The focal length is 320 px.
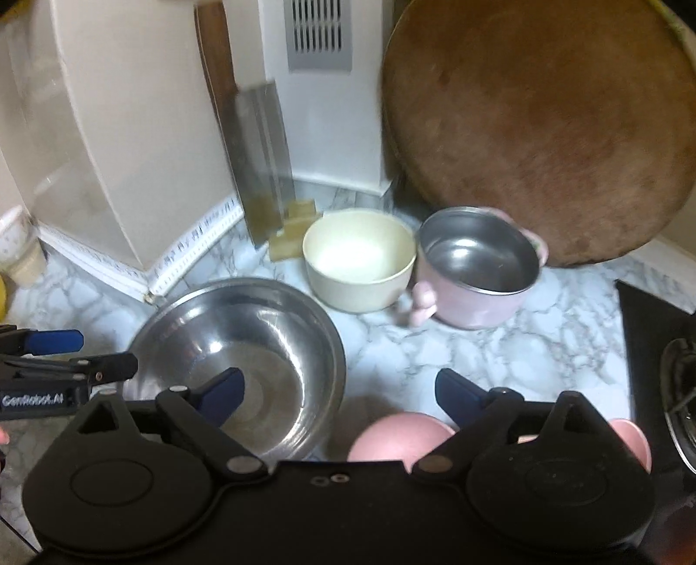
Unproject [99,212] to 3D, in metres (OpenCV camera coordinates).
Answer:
(-0.224, -0.077, 0.229)

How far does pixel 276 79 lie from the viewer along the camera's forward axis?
32.5 cm

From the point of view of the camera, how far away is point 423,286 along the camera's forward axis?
0.244 metres

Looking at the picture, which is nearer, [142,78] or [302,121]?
[142,78]

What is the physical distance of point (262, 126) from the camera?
1.065ft

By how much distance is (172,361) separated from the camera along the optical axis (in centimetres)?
26.5

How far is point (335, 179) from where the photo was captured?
402 mm

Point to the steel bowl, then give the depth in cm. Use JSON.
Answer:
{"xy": [243, 347], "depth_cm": 29.9}

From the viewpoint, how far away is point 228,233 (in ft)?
1.154

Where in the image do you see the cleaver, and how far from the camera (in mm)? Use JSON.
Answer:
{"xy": [261, 161], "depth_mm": 347}

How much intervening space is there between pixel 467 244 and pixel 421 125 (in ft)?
0.458

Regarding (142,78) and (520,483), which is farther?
(142,78)

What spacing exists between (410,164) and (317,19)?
0.201 m

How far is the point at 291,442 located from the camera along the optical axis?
9.25 inches

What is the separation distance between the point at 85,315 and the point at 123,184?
23.0 centimetres

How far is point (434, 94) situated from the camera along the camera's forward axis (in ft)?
0.878

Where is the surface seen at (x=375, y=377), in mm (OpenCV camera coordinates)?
(29, 72, 280)

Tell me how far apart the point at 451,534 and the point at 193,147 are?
342mm
